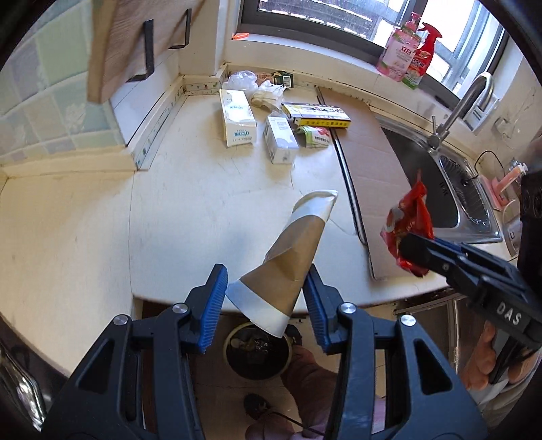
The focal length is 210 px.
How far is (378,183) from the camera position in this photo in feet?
1.190

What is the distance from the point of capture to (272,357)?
2.473 feet

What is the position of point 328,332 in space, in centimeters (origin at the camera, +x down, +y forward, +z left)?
(4.5, 7.2, -2.4)

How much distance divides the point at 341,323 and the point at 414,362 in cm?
3.7

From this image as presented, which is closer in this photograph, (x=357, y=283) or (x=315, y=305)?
(x=315, y=305)

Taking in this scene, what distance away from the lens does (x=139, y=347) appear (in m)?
0.061

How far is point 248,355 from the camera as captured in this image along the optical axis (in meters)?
0.752

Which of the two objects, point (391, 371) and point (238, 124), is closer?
point (391, 371)

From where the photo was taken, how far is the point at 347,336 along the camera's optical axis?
0.067 m

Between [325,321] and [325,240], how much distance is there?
9.13 inches

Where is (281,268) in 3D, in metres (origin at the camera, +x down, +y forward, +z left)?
(0.027, 0.110, -0.007)

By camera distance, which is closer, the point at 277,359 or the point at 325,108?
the point at 325,108

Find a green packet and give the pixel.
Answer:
(313, 135)

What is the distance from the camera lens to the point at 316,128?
0.383 meters

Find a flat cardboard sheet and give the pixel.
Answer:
(369, 162)

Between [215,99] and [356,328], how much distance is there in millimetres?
499

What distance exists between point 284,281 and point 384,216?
29.9 cm

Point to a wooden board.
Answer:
[135,40]

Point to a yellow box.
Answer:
[316, 114]

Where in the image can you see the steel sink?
(454, 189)

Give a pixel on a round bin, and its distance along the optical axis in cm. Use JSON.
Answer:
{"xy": [257, 355], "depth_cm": 75.9}

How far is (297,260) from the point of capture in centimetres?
10.9

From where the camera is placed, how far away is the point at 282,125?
13.14 inches
